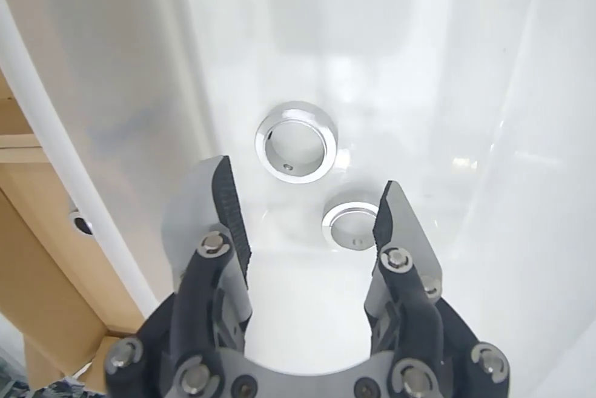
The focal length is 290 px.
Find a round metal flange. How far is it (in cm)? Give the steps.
Pixel: (297, 136)
Edges: (255, 142), (337, 142)
Size in pixels = 337 - 255 = 82 px
True size ≈ 5.0 cm
Depth = focal length * true size / size in pixels = 290 * 5.0 / 82 = 17.7 cm
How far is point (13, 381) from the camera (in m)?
2.810
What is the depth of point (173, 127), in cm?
15.2
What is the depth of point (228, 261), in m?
0.087
